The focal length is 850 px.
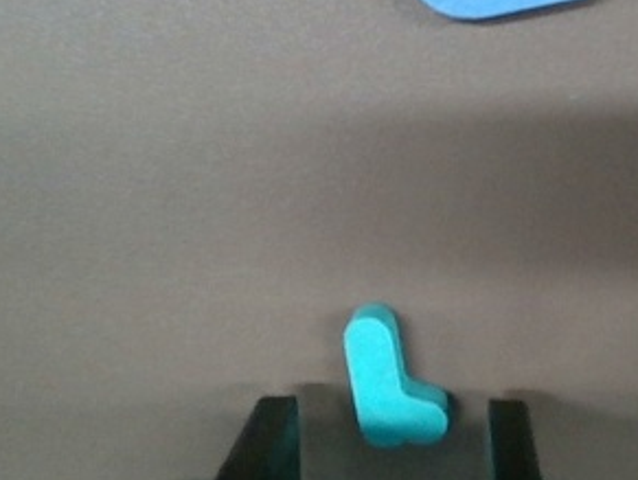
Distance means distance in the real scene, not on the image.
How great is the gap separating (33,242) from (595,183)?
0.357 ft

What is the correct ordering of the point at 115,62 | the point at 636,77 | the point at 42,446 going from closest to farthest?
the point at 636,77, the point at 115,62, the point at 42,446

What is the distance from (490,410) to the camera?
0.15 metres

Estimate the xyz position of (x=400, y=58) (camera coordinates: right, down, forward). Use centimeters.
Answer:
(1.5, -3.3, 15.2)

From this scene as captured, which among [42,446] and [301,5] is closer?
[301,5]

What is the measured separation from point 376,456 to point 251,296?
0.132 feet

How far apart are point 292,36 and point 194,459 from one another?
0.09 m

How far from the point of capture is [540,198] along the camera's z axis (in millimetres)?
153

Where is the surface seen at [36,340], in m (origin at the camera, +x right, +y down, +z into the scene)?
(-0.055, 0.019, 0.182)

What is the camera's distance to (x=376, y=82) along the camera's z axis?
0.505ft

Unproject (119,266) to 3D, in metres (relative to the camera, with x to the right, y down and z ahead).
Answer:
(-0.038, 0.005, 0.174)

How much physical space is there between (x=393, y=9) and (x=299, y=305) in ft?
0.19

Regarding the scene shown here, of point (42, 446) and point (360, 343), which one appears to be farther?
point (42, 446)

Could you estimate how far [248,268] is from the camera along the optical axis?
16.9cm

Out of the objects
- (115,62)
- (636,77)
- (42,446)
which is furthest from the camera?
(42,446)

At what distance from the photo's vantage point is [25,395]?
186mm

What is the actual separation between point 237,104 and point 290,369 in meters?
0.05

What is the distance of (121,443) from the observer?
18.4 cm

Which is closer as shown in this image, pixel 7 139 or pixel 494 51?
pixel 494 51

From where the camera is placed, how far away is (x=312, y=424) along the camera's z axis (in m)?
0.17

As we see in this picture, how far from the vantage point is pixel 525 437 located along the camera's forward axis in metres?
0.14

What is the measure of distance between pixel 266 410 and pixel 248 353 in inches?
0.69

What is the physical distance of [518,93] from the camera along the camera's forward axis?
14.9cm
